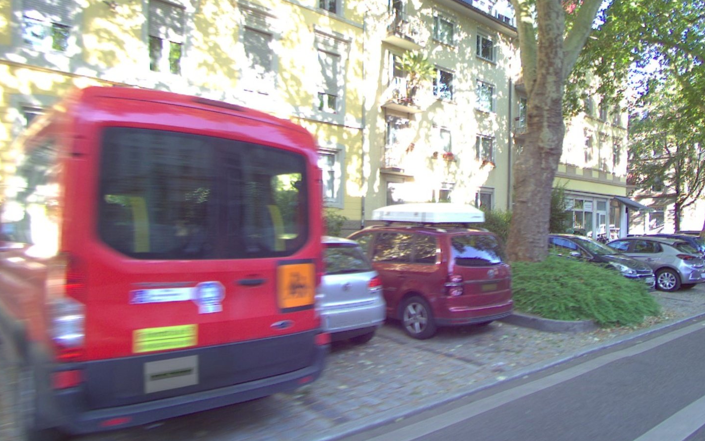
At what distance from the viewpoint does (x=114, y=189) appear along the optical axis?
3091 mm

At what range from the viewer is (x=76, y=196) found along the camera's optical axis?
3.05m

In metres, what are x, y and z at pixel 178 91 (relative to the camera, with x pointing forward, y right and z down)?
(3.42, -1.17, -0.84)

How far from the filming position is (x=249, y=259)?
3.68 m

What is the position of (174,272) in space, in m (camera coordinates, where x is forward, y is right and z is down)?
(3.30, -1.17, 0.33)

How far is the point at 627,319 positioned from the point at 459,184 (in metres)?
17.0

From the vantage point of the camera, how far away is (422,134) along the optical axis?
76.0 ft

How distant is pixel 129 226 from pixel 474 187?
23728mm

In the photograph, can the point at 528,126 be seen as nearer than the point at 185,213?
No

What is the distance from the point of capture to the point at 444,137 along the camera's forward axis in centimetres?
2486

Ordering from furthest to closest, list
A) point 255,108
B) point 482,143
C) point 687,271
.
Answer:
1. point 482,143
2. point 687,271
3. point 255,108

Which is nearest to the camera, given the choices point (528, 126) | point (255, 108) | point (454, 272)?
point (255, 108)

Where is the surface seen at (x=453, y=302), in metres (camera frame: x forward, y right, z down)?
(6.83, 1.44, 1.11)

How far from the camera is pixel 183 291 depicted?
335 cm

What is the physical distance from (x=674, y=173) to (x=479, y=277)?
5031cm

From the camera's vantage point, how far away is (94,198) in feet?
10.1

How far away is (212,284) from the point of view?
351cm

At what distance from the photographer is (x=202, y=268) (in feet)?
11.2

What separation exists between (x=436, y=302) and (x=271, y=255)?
3.73 m

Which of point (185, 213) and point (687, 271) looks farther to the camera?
point (687, 271)

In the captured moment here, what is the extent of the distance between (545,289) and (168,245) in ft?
23.0

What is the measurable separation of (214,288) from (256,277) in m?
0.32

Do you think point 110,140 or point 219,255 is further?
point 219,255
